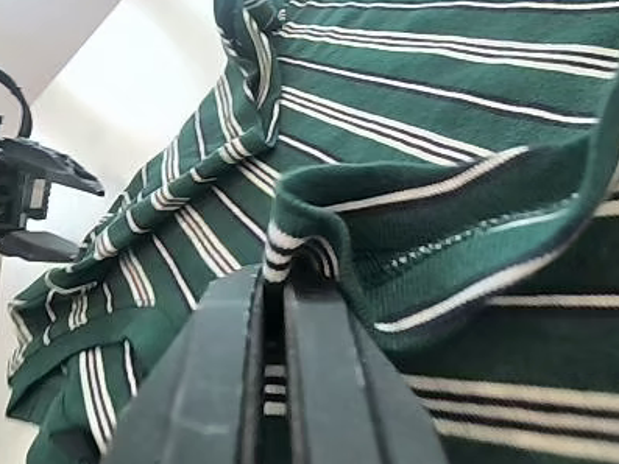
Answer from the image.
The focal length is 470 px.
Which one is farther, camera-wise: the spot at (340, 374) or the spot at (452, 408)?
The spot at (452, 408)
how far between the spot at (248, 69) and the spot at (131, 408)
25.6 centimeters
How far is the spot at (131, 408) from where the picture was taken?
6.0 centimeters
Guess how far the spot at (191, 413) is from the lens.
6.0 centimeters
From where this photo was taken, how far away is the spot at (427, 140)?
16.5 centimeters
